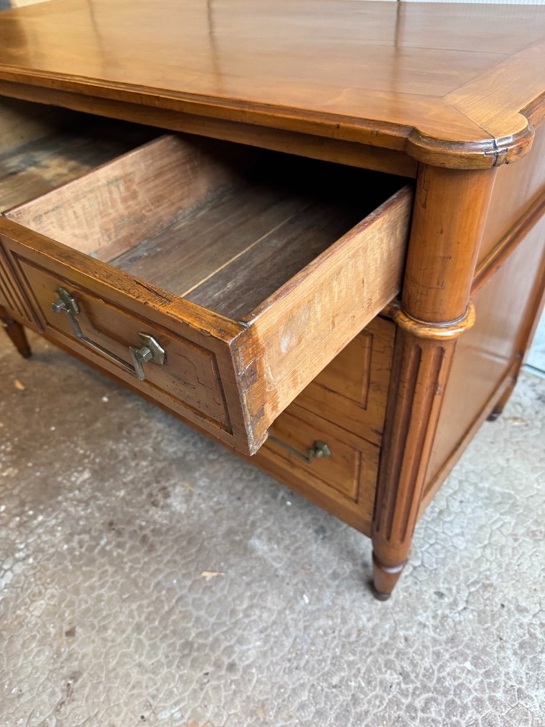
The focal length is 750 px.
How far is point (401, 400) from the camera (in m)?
1.04
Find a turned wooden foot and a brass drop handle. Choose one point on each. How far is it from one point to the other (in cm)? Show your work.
Turned wooden foot: pixel (384, 577), depth ≈ 132.9 cm
Brass drop handle: pixel (135, 352), depth ≈ 85.5 cm
Offset across the image ≈ 53.1 cm
Depth offset = 132.9 − 85.5 = 47.4 cm
Straight-line distance = √(offset across the image² + depth offset²) = √(53.1² + 47.4²) = 71.2 cm
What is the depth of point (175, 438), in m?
1.81
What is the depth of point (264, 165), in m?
1.29
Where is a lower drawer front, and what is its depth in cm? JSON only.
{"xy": [323, 472], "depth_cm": 131.5}
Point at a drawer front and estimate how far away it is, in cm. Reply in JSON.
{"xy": [117, 340], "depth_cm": 89.6}
